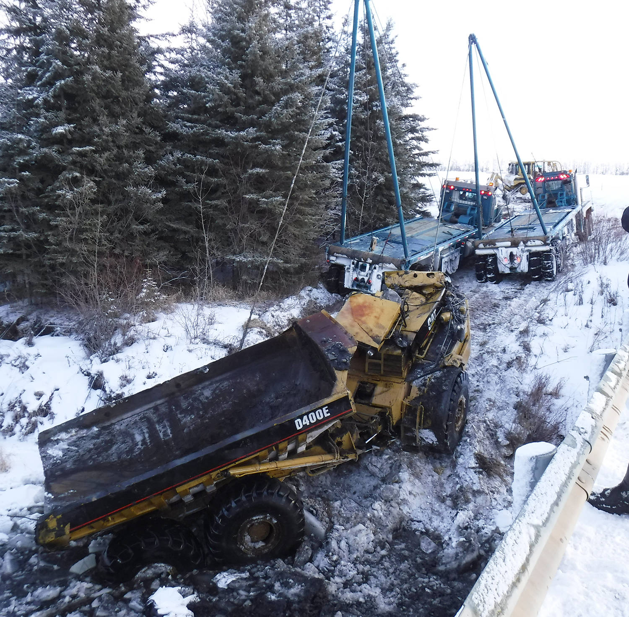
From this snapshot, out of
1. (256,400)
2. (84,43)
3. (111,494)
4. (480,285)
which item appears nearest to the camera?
(111,494)

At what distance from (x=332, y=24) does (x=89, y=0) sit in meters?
10.3

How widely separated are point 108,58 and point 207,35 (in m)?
2.46

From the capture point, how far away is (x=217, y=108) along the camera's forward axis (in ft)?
31.5

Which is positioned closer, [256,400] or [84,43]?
[256,400]

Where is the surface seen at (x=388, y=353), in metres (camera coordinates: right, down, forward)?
(0.89, 0.54, 5.20)

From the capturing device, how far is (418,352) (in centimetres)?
571

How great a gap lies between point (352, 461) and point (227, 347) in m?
3.03

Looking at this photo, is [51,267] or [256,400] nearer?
[256,400]

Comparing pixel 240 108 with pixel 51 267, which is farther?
pixel 240 108

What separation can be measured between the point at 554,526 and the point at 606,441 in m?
0.76

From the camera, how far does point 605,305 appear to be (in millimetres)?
8266

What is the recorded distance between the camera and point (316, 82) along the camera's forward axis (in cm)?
1305

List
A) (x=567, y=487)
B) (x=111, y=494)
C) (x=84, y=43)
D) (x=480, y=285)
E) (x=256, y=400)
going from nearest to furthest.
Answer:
(x=567, y=487) < (x=111, y=494) < (x=256, y=400) < (x=84, y=43) < (x=480, y=285)

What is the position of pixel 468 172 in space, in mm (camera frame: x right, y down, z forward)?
(10316, -9081, 29047)

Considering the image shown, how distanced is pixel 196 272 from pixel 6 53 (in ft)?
17.1

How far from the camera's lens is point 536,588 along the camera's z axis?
1418 millimetres

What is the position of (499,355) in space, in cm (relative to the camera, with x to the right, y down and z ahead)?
(333, 84, 780)

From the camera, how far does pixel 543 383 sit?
632cm

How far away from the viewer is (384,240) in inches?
442

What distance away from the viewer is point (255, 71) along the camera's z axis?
9.69 metres

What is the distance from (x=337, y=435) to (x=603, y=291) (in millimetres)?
7190

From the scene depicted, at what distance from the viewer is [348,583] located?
3.60 m
